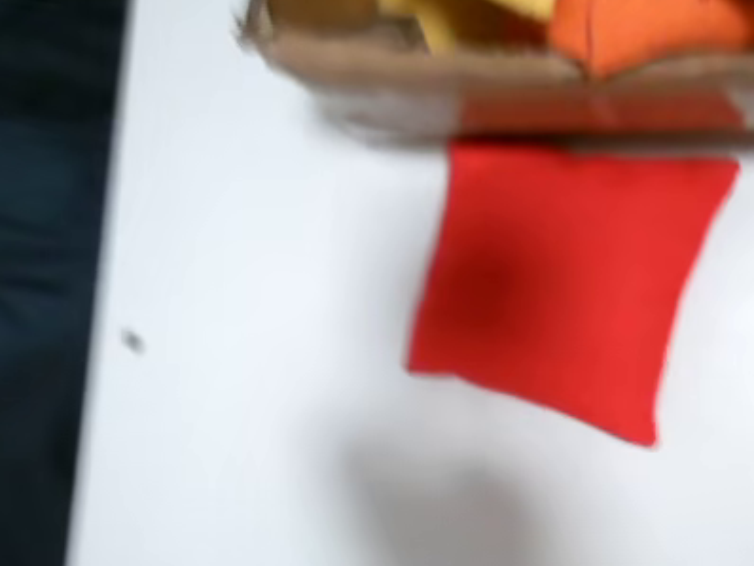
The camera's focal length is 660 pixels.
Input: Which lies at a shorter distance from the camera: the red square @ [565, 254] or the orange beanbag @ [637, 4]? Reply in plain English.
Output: From the camera's viewpoint, the closer of the red square @ [565, 254] and the orange beanbag @ [637, 4] is the orange beanbag.
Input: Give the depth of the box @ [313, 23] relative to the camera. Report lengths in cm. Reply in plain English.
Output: Seen from the camera, the box @ [313, 23] lies at a depth of 15.5cm.
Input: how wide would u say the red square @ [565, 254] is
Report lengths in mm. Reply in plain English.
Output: To fit around the red square @ [565, 254], the fingers should spread 74mm.
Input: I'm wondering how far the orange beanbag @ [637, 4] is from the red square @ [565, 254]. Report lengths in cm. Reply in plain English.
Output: The red square @ [565, 254] and the orange beanbag @ [637, 4] sit about 8.4cm from each other.
